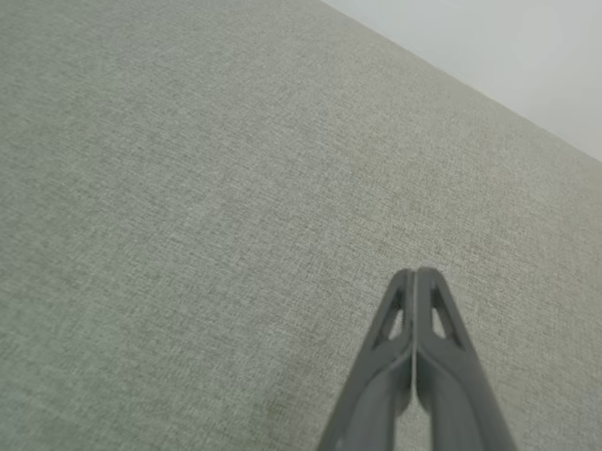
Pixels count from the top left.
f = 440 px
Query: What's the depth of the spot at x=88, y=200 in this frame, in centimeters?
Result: About 19.5 cm.
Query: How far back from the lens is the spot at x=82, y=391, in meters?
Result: About 0.144 m.
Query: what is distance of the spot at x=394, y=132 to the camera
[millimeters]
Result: About 278 mm.
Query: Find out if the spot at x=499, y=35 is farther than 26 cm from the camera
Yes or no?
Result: Yes.
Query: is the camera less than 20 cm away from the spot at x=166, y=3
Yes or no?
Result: No.
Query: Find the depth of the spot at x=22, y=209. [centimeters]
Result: About 18.7 cm.
